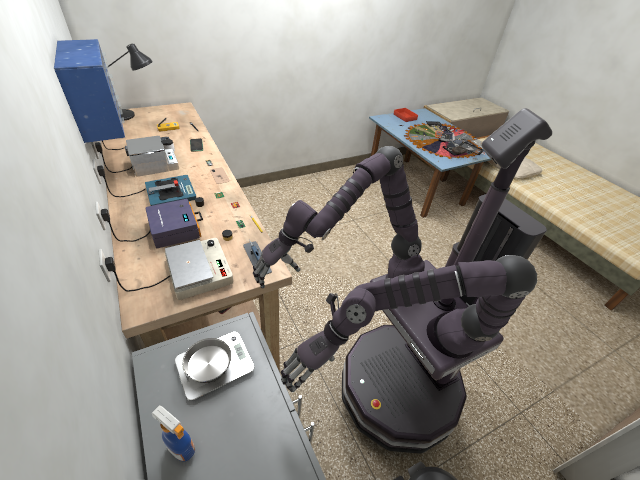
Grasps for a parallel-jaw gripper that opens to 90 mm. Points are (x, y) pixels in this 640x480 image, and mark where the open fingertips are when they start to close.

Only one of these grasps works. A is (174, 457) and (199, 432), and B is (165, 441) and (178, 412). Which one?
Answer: B

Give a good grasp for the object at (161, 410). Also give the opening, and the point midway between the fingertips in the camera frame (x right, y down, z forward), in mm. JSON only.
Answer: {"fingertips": [[162, 432], [178, 415]], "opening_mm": 47, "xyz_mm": [-356, 437, 833]}

